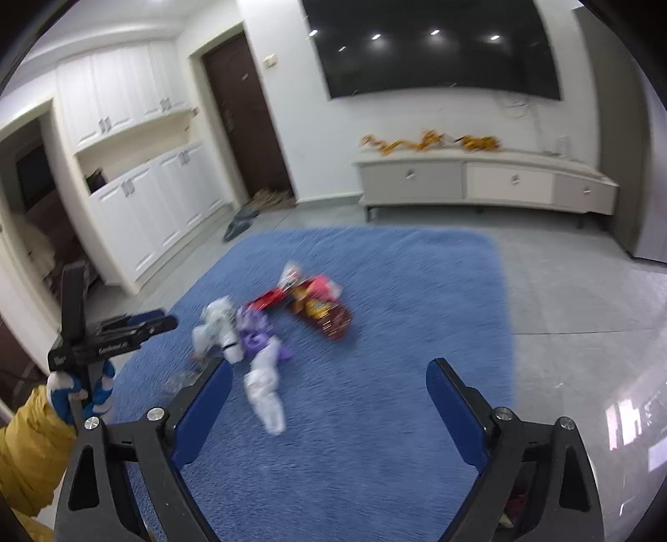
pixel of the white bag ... (265, 392)
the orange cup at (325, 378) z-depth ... Orange cup not visible
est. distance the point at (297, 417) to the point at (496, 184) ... 152.8 centimetres
